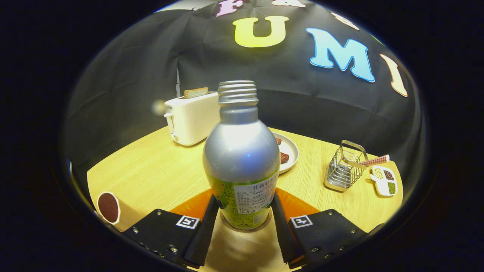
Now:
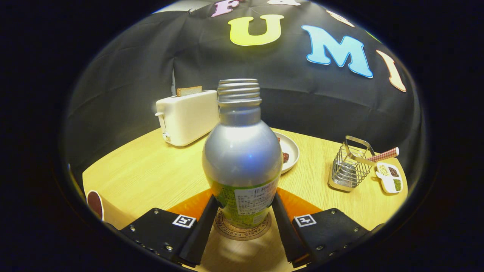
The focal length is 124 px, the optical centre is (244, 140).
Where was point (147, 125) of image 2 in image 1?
[152, 125]
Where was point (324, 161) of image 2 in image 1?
[321, 163]
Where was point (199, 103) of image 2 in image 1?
[205, 104]
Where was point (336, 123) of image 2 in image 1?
[336, 126]
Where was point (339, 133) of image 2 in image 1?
[338, 136]
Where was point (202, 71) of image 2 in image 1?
[207, 72]
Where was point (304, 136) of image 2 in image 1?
[304, 138]
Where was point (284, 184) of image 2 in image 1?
[283, 184]
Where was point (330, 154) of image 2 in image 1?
[327, 156]
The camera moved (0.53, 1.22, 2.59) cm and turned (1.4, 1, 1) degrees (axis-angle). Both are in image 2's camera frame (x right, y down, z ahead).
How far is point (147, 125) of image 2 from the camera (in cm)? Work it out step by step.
Same point in image 1: (152, 125)
Lens distortion: too large to triangulate
Depth: about 68.5 cm
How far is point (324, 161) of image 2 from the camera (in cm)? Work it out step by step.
Same point in image 1: (321, 163)
Lens distortion: too large to triangulate
Depth: about 26.0 cm
